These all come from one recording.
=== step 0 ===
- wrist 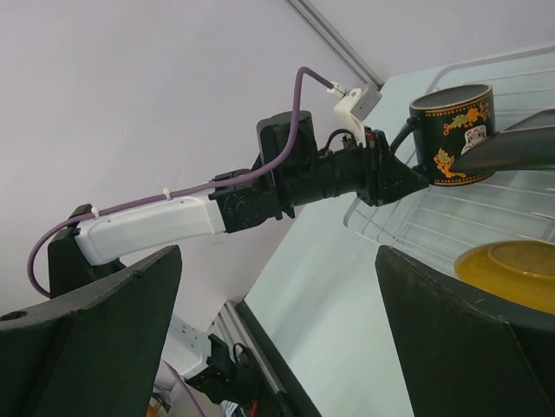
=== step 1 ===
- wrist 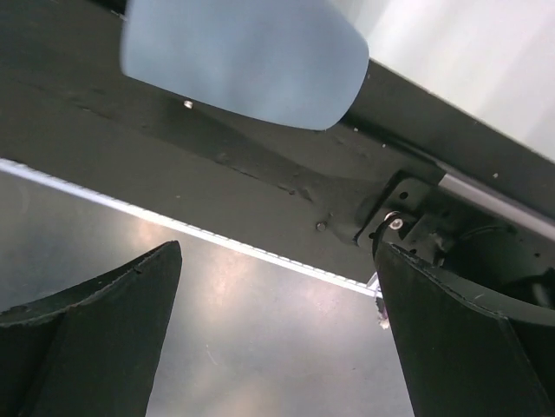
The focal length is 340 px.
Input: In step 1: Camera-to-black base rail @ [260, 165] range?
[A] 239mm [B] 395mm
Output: [A]
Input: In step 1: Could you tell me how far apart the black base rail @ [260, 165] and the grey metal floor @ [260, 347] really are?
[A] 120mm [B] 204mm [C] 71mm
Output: [B]
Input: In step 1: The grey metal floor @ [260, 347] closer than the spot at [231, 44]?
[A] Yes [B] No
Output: [B]
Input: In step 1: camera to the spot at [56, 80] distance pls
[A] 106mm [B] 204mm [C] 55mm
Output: [B]
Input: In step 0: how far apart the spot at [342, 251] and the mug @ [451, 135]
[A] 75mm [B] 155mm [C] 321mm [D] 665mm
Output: [C]
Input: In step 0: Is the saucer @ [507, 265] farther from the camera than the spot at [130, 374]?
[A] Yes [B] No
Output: [A]
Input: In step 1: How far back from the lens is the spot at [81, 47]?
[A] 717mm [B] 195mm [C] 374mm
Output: [B]
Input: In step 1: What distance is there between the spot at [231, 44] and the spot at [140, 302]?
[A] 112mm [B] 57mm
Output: [A]
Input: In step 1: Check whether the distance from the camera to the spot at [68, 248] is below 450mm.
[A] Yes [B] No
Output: [A]
